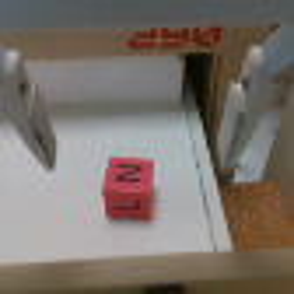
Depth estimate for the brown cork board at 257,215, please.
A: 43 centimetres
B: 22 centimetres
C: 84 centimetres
A

